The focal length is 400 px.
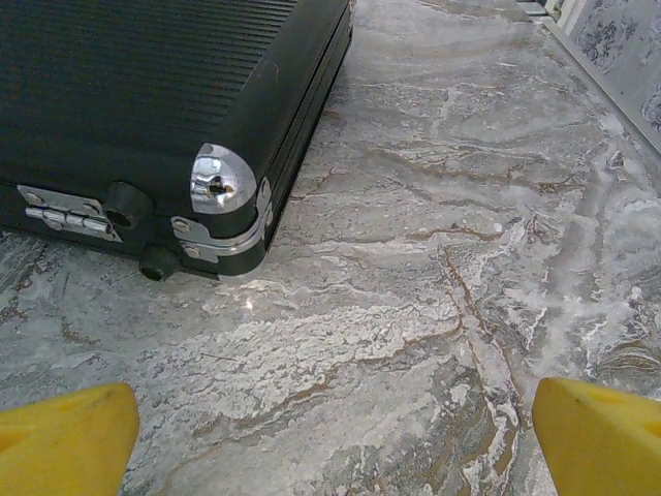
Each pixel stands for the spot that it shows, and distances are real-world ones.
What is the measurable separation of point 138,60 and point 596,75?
1.077 feet

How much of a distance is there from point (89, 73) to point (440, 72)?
0.714ft

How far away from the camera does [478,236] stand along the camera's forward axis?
0.626 feet

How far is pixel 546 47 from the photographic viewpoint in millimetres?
305

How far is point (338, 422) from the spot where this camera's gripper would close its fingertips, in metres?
0.052

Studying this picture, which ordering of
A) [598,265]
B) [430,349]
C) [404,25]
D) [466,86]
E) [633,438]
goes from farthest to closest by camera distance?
[404,25], [466,86], [598,265], [430,349], [633,438]

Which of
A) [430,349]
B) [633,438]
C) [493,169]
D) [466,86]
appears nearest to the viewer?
[633,438]

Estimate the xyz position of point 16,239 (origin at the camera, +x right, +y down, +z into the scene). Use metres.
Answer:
(-0.142, -0.004, 0.179)

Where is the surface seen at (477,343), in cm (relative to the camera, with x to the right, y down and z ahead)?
(5.7, 3.7, 15.8)

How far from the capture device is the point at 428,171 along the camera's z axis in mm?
216

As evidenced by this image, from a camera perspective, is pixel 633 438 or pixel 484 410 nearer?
pixel 633 438

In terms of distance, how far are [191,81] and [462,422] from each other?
15.3 cm

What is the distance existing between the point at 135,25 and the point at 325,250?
0.122 m

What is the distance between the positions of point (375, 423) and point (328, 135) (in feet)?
0.511

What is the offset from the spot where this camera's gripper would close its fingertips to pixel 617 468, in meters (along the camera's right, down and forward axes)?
(0.048, 0.002, -0.025)

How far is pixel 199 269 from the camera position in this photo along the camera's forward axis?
15.4 cm

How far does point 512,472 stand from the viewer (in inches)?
5.17

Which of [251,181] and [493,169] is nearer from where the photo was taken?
[251,181]

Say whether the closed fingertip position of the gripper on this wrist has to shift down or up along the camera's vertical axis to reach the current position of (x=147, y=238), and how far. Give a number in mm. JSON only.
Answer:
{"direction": "up", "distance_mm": 39}

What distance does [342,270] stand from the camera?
17.6 cm

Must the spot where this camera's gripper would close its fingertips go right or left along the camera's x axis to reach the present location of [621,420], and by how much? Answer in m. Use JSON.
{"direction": "right", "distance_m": 0.050}

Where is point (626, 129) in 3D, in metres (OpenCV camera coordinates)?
(0.182, -0.074, 0.247)

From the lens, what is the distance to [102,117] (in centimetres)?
12.7

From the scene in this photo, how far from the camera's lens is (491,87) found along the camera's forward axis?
0.878 ft

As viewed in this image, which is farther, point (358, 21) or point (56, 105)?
point (358, 21)

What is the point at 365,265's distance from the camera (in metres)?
0.178

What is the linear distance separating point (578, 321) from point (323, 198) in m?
0.125
